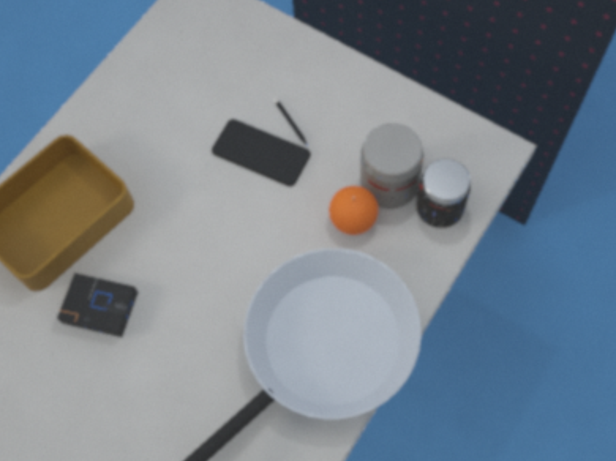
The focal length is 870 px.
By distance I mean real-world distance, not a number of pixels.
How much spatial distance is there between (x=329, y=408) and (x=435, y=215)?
1.017 ft

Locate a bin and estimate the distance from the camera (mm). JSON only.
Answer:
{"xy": [51, 212], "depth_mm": 1318}

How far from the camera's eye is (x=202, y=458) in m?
1.104

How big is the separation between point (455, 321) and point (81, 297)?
111.1 cm

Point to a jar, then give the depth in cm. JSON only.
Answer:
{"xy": [443, 193], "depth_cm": 120.4}

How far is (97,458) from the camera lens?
1174 mm

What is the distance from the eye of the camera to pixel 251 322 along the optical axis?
1203 millimetres

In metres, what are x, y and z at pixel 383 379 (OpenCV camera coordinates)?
(0.103, 0.205, 1.196)

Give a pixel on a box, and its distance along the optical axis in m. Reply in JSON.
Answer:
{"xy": [98, 305], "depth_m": 1.231}

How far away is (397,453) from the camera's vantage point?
6.534ft

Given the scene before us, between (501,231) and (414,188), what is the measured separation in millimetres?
994

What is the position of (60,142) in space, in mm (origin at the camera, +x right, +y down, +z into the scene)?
(-364, -130, 1317)

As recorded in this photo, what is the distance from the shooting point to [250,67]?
141.3cm

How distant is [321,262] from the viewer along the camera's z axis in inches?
48.95

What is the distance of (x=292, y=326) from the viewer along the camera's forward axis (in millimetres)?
1232

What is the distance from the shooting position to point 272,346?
1221mm

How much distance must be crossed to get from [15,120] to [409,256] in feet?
4.877
